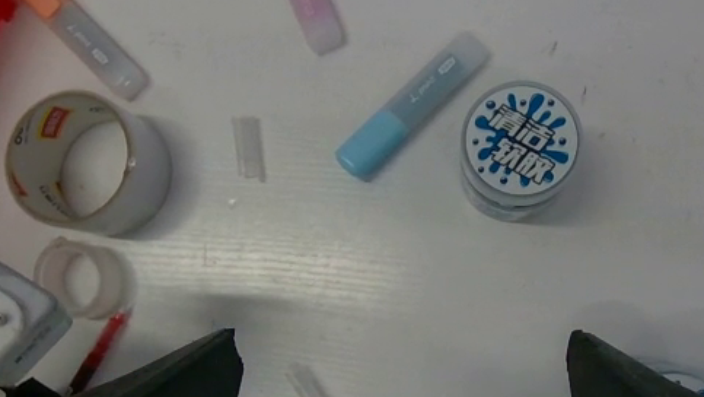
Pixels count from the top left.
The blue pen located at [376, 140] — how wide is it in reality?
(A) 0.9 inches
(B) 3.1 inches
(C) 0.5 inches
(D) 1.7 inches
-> A
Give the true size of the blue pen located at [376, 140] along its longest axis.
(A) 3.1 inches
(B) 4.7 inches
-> B
